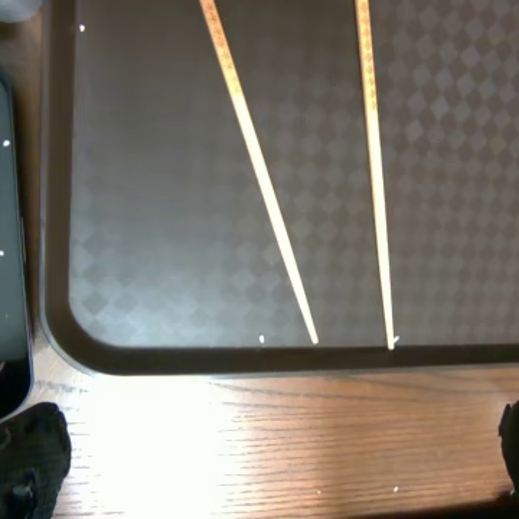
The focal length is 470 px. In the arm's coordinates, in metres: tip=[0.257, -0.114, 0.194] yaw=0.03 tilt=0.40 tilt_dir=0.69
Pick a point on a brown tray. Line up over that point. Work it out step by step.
Brown tray: pixel (513, 78)
Where the gripper would land: (174, 247)
Error right in the picture: about 0.238 m
Error up in the picture: about 0.110 m
Picture right, in the arm's axes = (cos(yaw), sin(yaw)) = (cos(0.03), sin(0.03)) = (1.000, 0.030)
Picture up, in the arm's axes = (-sin(yaw), cos(yaw)) = (-0.030, 1.000)
Move = error right * picture right + error up * picture up = 0.238 * (1.000, 0.030) + 0.110 * (-0.030, 1.000) = (0.235, 0.117) m
Target = tip + move = (0.257, -0.114) + (0.235, 0.117) = (0.492, 0.003) m
Distance to move = sqrt(0.235^2 + 0.117^2) = 0.263 m
Lined up before the move (within 0.02 m)? 0.263 >= 0.02, so no
